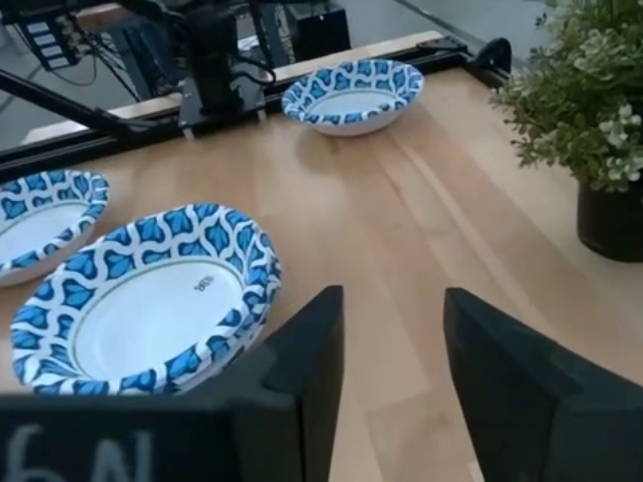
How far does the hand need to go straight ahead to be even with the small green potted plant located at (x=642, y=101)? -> Roughly 5.9 inches ahead of the tips.
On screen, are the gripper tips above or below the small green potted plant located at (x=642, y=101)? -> The gripper tips appear below the small green potted plant located at (x=642, y=101) in the shot.
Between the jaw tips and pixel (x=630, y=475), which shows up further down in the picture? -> Pixel (x=630, y=475) is further down in the picture.
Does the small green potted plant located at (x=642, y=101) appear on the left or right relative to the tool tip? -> Right, no doubt.
